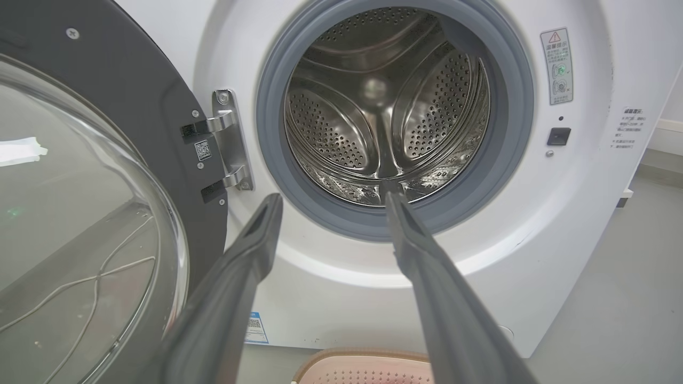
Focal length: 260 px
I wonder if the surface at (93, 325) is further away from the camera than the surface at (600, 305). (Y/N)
N

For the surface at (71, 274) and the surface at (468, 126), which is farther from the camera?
surface at (468, 126)

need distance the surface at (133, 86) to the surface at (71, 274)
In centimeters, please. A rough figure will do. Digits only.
17

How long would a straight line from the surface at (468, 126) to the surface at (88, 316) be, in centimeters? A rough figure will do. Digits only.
78

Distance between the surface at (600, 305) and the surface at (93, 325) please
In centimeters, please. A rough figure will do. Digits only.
98

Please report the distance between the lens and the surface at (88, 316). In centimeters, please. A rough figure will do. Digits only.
23

